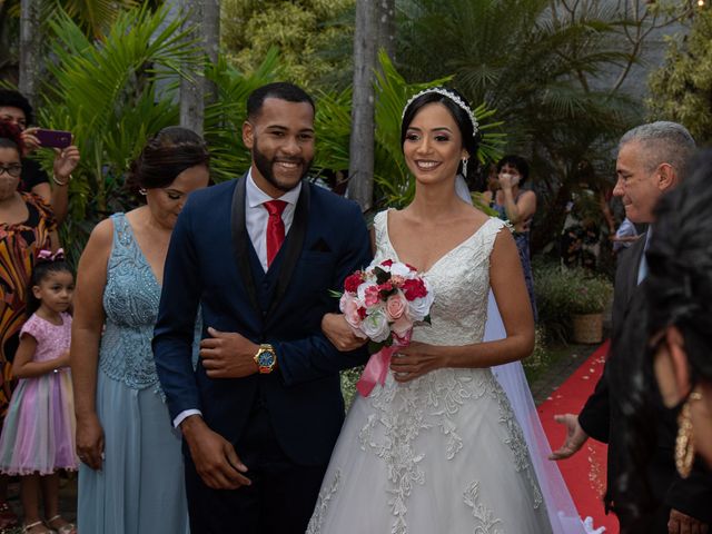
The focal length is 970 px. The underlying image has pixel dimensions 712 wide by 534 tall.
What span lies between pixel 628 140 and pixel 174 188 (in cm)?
182

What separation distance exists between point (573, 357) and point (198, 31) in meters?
6.96

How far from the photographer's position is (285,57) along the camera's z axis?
21547 millimetres

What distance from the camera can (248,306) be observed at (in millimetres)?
3396

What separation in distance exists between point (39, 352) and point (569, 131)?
10.5m

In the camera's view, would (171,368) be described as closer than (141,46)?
Yes

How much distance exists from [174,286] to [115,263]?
0.66 metres

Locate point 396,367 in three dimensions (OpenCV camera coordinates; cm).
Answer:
(15, 38, 365)

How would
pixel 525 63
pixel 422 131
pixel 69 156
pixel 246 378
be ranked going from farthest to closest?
pixel 525 63
pixel 69 156
pixel 422 131
pixel 246 378

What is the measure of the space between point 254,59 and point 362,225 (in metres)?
19.0

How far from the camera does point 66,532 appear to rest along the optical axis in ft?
18.7

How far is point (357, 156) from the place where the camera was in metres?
7.61

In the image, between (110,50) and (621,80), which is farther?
(621,80)

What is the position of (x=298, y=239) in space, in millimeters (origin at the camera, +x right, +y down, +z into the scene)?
(-204, -97, 3455)

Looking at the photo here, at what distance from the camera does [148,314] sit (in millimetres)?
4031

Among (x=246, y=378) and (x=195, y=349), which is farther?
(x=195, y=349)

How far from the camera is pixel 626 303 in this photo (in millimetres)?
3383

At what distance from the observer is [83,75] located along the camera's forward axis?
24.0ft

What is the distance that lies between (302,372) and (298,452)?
0.32m

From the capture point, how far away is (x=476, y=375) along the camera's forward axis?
3.88 m

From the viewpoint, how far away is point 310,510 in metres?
3.57

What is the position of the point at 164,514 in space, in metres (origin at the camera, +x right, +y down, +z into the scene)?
(-0.81, 1.04, 4.07)

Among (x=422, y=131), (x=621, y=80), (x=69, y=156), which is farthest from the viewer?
(x=621, y=80)
